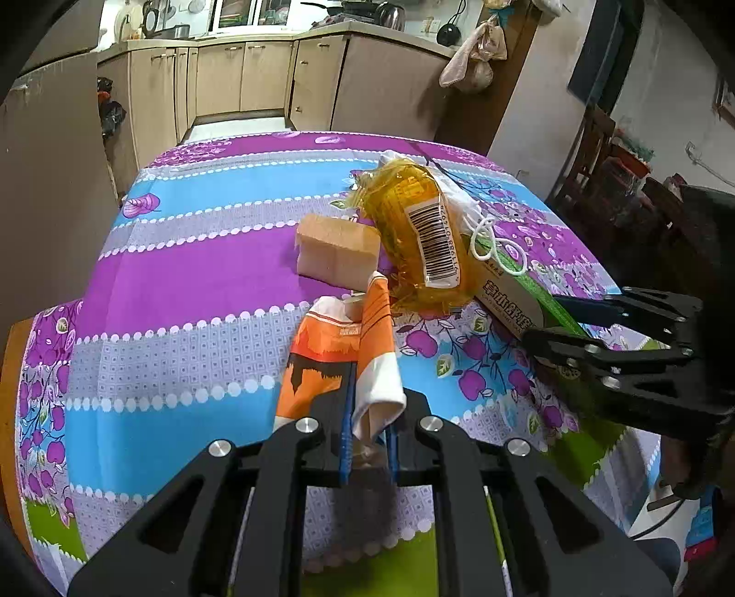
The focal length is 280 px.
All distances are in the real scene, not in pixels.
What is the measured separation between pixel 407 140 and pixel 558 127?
117.9cm

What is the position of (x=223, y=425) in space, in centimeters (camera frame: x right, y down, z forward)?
(-6.8, 5.7, 10.9)

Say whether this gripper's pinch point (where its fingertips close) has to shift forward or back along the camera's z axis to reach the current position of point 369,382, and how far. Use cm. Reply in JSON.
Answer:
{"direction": "back", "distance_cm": 4.8}

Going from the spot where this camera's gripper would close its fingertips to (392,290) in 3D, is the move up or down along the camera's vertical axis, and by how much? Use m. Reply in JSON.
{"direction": "up", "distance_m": 0.043}

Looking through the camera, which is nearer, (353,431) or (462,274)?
(353,431)

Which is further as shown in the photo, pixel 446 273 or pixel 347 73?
pixel 347 73

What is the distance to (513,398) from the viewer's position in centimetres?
15.0

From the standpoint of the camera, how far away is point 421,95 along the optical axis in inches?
37.40

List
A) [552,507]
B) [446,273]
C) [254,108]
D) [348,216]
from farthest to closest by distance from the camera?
[254,108] > [348,216] > [446,273] > [552,507]

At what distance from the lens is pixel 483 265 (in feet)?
0.562

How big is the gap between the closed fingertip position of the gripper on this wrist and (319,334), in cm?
3.2

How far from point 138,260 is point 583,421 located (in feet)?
1.126

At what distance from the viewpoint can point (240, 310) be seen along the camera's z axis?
150 millimetres

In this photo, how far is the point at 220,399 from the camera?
0.382ft

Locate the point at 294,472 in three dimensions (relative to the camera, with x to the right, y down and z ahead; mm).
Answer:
(-18, 41, 58)

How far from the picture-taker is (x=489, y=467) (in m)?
0.063

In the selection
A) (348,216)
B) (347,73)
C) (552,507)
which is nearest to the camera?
(552,507)

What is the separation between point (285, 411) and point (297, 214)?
0.520ft

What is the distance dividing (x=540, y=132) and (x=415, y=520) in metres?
1.450

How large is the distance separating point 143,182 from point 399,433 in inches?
12.98

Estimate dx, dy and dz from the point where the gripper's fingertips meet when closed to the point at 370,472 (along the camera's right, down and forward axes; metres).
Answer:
(0.000, 0.042, -0.019)

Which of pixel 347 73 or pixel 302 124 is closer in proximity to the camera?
pixel 347 73

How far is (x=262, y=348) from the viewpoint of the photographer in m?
0.139

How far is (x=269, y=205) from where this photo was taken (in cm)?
21.7

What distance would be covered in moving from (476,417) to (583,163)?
176.2cm

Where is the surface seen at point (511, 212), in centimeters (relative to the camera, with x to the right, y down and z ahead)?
(18.2, -11.6, 31.6)

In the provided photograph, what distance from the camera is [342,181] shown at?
0.264 meters
